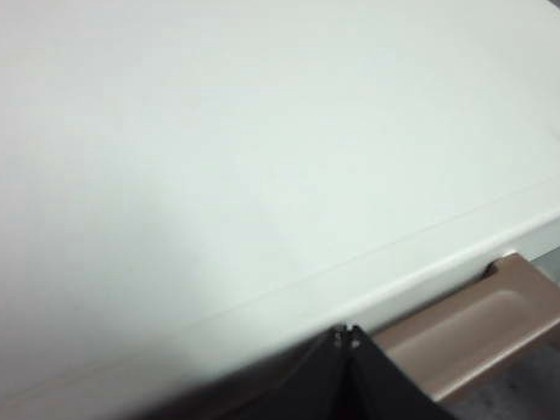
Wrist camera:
Input: lateral delta fingertips to the beige handle at pixel [471, 332]
Use m.
Output: Looks like 0.034 m to the right.
Input: The beige handle at pixel [471, 332] — how far ahead of the fingertips along the approach axis (m)?
Output: About 0.028 m, forward only.
